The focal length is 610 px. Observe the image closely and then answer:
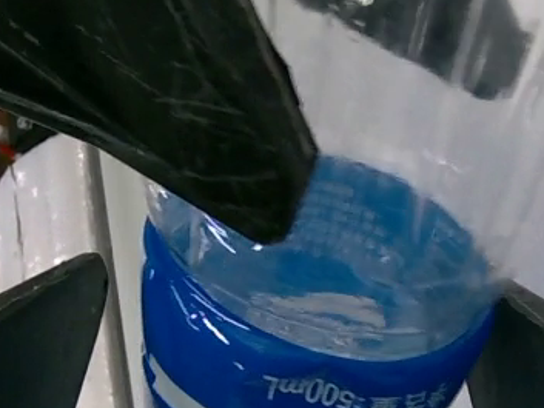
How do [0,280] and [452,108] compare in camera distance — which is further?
[0,280]

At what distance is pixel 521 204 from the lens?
0.25m

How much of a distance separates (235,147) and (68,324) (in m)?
0.08

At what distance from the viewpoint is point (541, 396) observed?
0.305 ft

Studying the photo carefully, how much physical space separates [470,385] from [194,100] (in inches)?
3.97

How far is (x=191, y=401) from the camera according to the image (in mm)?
103

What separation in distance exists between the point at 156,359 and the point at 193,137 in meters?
0.05

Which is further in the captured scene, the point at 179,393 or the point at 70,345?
the point at 70,345

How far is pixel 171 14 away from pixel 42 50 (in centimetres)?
2.7

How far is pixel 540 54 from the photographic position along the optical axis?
25.5 centimetres

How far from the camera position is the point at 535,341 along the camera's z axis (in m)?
0.10

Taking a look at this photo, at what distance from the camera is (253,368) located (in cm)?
9.4

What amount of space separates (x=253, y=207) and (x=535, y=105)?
21.9cm

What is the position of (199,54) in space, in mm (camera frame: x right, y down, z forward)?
(-8, -16, 66)

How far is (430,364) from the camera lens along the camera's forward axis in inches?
3.81

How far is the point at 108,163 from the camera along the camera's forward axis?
1.438 ft

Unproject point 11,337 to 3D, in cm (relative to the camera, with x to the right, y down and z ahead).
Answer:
(-4.5, 2.3, 10.7)

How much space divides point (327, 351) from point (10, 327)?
0.182ft

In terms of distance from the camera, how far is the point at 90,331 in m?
0.15

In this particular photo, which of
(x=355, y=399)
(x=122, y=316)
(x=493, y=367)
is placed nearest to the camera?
(x=355, y=399)

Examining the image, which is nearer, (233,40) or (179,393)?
(233,40)

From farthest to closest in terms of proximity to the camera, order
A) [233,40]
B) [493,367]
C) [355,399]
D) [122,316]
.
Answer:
1. [122,316]
2. [493,367]
3. [355,399]
4. [233,40]

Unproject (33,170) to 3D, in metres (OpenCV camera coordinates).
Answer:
(-0.189, -0.027, 0.488)
